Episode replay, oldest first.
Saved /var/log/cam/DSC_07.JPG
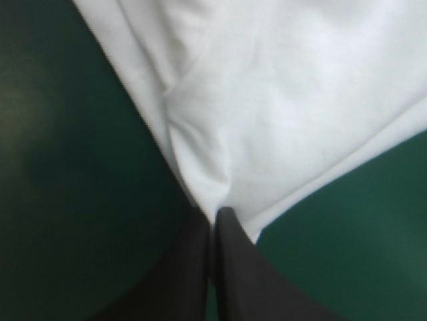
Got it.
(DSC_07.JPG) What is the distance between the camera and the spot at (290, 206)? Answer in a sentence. Seen from the camera, the spot at (290, 206) lies at a depth of 13 centimetres.
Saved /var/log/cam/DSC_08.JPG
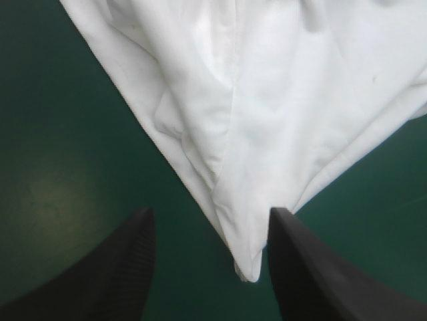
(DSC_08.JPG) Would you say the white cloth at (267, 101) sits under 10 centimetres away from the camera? no
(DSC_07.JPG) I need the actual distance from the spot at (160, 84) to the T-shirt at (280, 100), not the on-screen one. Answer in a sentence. The segment joining the spot at (160, 84) and the T-shirt at (280, 100) has a length of 4 centimetres.
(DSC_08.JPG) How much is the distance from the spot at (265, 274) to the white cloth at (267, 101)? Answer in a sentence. The vector from the spot at (265, 274) to the white cloth at (267, 101) has a length of 13 centimetres.
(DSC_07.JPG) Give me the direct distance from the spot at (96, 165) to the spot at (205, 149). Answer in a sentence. The 3D distance between the spot at (96, 165) and the spot at (205, 149) comes to 4 centimetres.
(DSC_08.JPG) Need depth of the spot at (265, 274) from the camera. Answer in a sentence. The range from the camera to the spot at (265, 274) is 26 centimetres.
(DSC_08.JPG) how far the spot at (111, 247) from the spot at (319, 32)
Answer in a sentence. The distance separating the spot at (111, 247) and the spot at (319, 32) is roughly 22 centimetres.
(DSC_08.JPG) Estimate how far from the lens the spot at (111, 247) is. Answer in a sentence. Along the camera's viewing axis, the spot at (111, 247) is 9 centimetres out.
